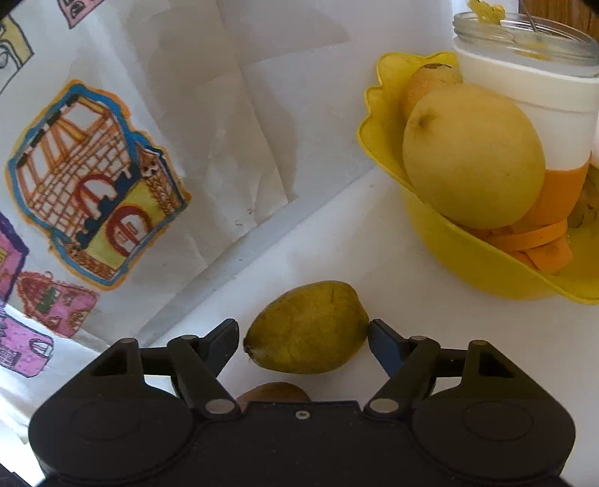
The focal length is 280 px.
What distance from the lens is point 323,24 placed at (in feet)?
0.40

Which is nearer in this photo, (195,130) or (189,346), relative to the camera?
(189,346)

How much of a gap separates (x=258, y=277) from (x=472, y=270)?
0.493 feet

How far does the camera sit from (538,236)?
0.363ft

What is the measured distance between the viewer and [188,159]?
0.430ft

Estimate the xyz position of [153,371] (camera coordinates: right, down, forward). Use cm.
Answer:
(-4.9, 3.7, 7.8)

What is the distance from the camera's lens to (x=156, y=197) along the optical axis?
13.2 cm

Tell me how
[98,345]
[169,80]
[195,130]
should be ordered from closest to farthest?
1. [169,80]
2. [195,130]
3. [98,345]

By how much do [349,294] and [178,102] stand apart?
0.410 feet

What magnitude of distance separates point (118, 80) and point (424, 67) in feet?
0.56

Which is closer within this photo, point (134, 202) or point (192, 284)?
point (134, 202)

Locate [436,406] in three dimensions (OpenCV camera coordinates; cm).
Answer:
(3.0, 3.4, 5.2)

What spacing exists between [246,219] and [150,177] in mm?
78

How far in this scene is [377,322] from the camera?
124 mm

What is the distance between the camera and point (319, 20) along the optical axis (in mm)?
118

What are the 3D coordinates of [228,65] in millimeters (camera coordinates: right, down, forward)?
(-37, -96, 111)

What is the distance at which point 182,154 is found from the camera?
5.00 inches

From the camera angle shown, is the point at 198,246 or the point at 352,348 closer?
the point at 352,348

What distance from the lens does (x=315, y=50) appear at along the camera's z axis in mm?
132

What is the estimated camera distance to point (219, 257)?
0.647 feet

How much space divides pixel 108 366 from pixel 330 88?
0.608 feet

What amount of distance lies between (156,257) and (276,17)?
0.505ft

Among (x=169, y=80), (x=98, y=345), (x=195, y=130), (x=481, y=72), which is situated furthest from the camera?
(x=98, y=345)
